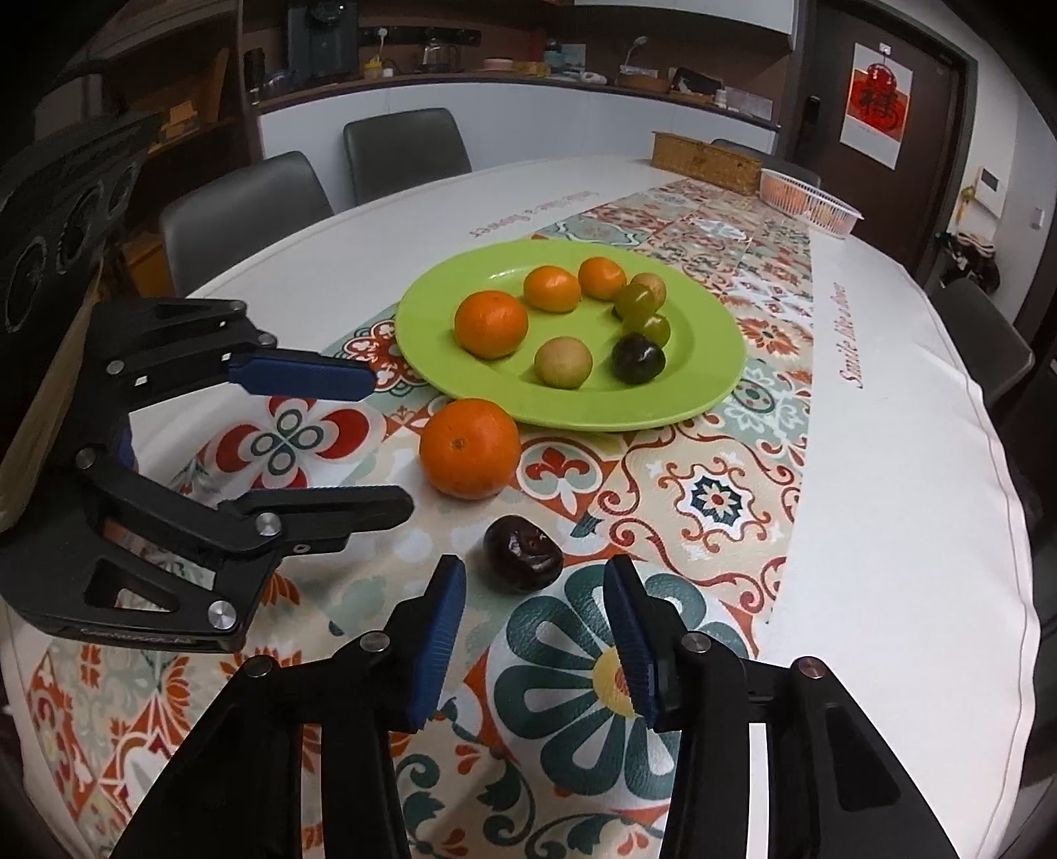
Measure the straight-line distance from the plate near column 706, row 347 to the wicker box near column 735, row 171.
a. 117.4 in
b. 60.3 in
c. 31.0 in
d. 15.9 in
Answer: c
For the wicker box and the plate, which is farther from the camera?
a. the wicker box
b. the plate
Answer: a
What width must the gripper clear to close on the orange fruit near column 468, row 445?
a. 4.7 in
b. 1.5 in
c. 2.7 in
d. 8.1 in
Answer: b
